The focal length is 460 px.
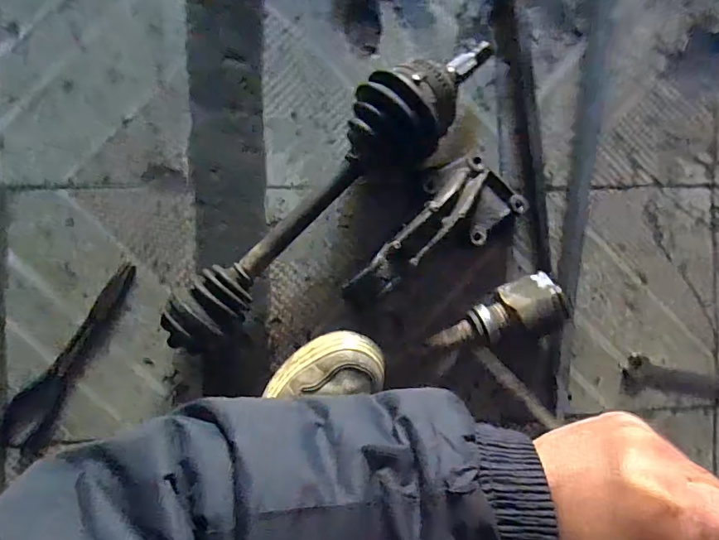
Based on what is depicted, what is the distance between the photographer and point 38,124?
1.709 ft

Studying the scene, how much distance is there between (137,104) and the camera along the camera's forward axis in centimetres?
54.1

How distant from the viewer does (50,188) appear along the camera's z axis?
0.527 meters

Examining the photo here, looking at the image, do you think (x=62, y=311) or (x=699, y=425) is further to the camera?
(x=699, y=425)

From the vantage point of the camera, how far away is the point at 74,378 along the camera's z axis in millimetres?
539

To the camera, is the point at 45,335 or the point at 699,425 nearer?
the point at 45,335

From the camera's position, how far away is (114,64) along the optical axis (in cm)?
53.8

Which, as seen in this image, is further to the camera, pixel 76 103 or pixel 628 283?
pixel 628 283

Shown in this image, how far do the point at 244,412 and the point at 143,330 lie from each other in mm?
366

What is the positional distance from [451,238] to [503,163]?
0.391ft

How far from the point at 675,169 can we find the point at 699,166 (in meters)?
0.038

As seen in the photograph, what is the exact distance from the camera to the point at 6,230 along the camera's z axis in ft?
1.728

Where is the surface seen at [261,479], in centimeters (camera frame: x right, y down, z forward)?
(-4.3, 9.2, 20.4)

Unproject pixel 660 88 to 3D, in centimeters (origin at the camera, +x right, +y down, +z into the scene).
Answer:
(41.4, -25.0, 63.7)

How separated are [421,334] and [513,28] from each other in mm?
405

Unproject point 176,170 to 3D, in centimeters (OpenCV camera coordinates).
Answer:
(-21.6, -11.8, 54.5)

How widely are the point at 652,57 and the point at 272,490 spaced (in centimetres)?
73.5

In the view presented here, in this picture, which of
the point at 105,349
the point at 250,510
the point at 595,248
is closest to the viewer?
the point at 250,510

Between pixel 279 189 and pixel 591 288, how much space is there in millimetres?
421

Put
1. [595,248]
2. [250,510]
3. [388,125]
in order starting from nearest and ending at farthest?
[250,510], [388,125], [595,248]

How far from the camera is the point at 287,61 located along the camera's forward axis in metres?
0.566

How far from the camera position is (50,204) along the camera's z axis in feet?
1.738

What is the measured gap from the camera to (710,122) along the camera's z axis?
2.077ft
